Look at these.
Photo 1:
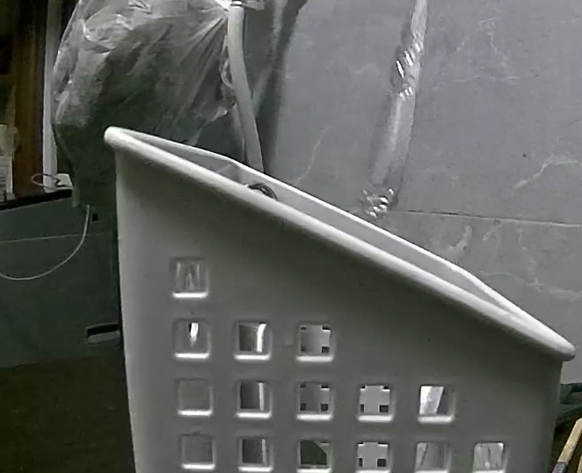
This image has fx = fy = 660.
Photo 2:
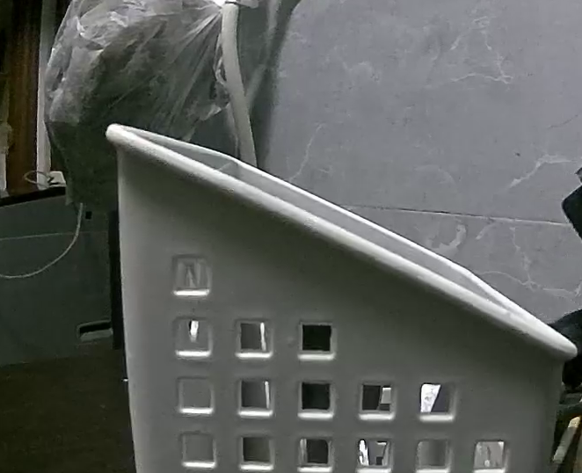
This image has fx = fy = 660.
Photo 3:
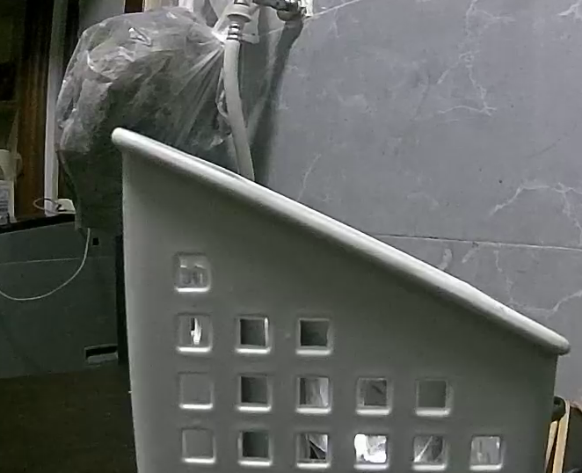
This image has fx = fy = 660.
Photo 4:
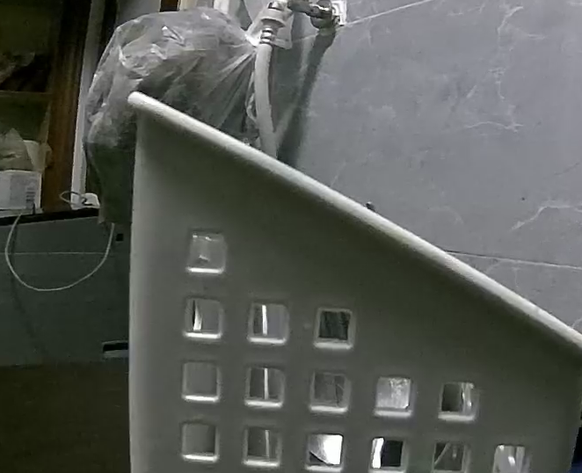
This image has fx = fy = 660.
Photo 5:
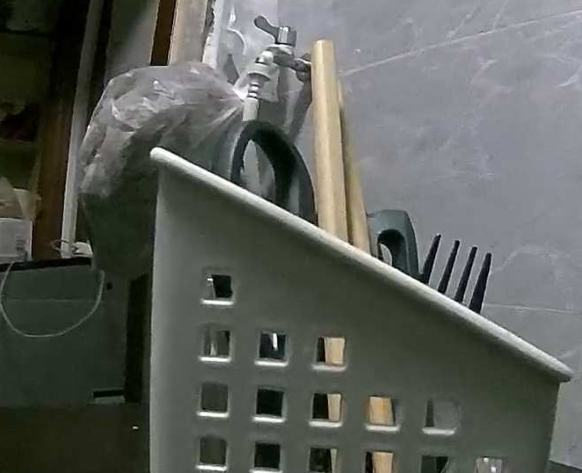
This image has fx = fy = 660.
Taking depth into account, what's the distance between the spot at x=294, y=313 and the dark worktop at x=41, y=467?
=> 41.9 cm
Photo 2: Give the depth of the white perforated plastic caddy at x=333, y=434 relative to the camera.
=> 9.8 cm
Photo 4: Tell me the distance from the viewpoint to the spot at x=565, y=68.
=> 58.3 cm
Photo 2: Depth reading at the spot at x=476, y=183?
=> 61.1 cm
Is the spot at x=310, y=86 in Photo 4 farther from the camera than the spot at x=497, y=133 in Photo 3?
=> Yes
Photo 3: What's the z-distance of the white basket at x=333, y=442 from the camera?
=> 10.0 cm
